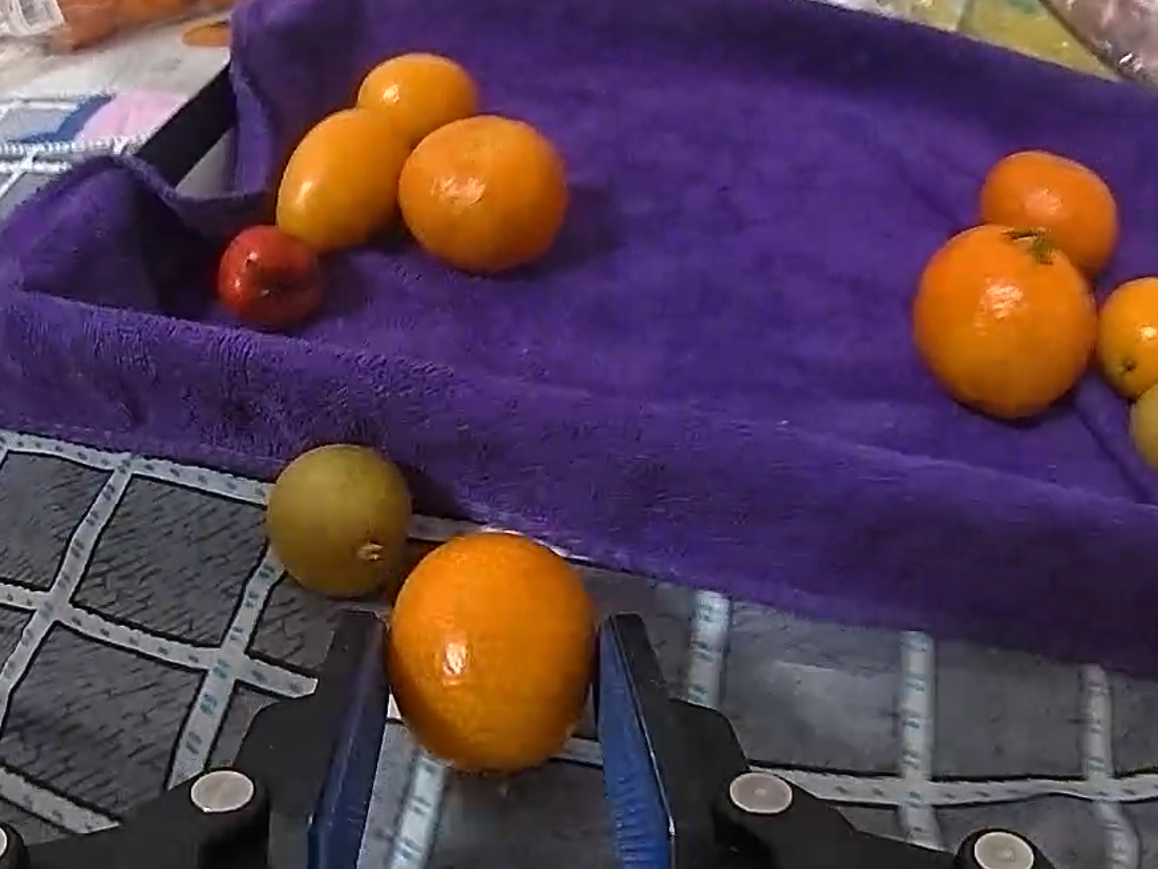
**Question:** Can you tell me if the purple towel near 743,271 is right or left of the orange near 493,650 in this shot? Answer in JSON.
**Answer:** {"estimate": "right"}

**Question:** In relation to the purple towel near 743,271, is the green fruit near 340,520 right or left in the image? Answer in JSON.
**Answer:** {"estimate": "left"}

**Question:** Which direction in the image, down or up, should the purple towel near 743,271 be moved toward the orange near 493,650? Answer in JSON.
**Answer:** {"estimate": "down"}

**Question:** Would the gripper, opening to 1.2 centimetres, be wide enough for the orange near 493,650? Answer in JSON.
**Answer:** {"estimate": false}

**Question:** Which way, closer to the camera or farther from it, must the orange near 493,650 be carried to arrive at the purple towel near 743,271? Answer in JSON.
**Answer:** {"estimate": "farther"}

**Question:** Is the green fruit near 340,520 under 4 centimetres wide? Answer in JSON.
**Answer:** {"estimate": true}

